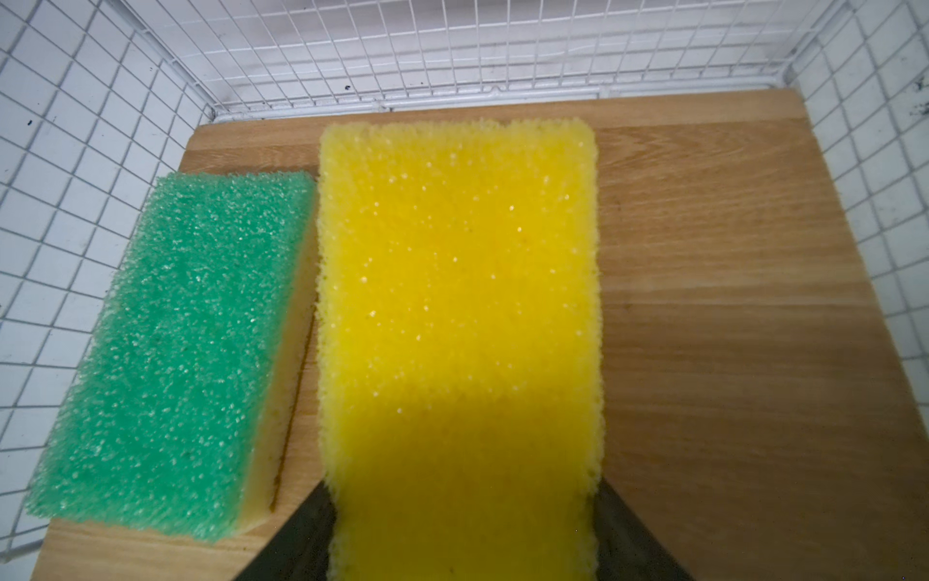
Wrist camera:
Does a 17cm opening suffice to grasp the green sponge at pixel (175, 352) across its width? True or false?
true

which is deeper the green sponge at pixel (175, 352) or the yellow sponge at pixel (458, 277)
the green sponge

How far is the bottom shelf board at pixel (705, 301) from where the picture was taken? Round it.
approx. 12cm

